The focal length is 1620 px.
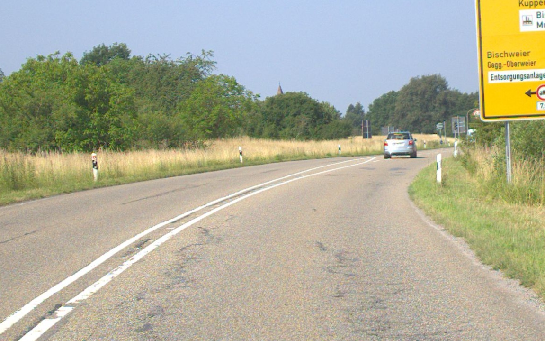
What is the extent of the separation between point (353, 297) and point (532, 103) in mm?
22584

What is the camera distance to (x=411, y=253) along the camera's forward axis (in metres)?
19.8

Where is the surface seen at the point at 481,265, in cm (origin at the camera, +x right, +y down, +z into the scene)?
(227, 103, 1763)

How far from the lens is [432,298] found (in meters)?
14.6

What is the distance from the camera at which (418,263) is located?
18.1m

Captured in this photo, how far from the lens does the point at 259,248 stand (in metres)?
20.5

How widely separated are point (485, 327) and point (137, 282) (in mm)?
4864

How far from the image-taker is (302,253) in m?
19.5

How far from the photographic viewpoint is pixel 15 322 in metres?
12.7

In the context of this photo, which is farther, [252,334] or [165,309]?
[165,309]

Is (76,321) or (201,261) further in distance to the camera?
(201,261)

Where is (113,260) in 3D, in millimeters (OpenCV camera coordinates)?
(-1830, 1029, 18700)

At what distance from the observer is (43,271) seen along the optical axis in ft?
57.0

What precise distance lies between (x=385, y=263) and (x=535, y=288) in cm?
378

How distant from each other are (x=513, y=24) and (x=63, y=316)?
81.3 ft

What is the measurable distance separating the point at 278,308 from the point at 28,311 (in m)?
2.08

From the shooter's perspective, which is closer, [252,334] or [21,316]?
[252,334]

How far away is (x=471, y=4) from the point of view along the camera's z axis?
36.4 metres

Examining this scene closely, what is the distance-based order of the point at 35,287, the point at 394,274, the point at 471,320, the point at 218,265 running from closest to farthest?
1. the point at 471,320
2. the point at 35,287
3. the point at 394,274
4. the point at 218,265

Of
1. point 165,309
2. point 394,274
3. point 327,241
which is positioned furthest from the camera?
point 327,241

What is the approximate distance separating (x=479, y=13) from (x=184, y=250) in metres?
17.8

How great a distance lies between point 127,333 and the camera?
39.7 feet

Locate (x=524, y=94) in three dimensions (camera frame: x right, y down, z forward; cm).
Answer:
(566, -170, 3642)
